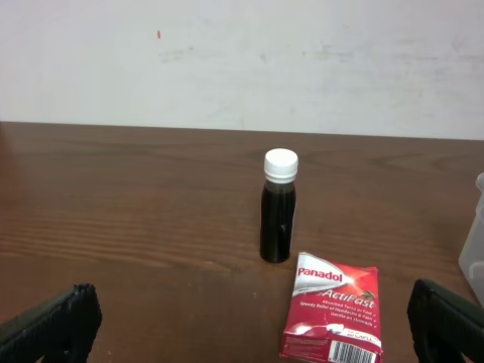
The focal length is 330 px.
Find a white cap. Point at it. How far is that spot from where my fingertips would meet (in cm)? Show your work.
Where the fingertips would meet: pixel (243, 298), depth ≈ 9.5 cm
White cap: pixel (280, 159), depth ≈ 28.7 cm
Ahead = object depth - fingertip depth = 28.7 - 9.5 = 19.2 cm
Right of the fingertips ≈ 3.1 cm
Down from the fingertips ≈ -5.4 cm
Straight-line distance = sqrt(ahead^2 + right^2 + down^2) = sqrt(19.2^2 + 3.1^2 + (-5.4)^2) = 20.2 cm
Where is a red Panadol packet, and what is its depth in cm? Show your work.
Location: (332, 329)
Edge pixels: (290, 303), (379, 321)
Apparent size = sqrt((379 - 290)^2 + (321 - 303)^2) = 91 px
Physical size ≈ 6.6 cm
Distance = focal length * physical size / apparent size = 330 * 6.6 / 91 = 23.9 cm
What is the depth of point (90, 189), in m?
0.451
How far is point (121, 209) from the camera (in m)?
0.412
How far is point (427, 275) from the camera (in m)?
0.320
